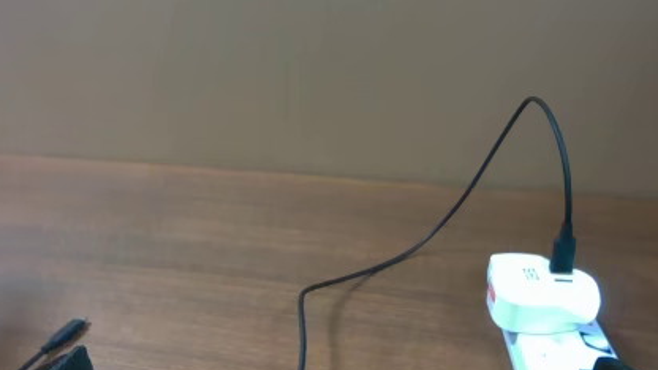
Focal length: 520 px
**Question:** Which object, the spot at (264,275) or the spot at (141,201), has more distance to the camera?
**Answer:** I think the spot at (141,201).

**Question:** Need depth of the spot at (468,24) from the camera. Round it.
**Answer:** It's about 21 inches away.

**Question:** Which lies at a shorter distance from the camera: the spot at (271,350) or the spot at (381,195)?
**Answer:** The spot at (271,350), it seems.

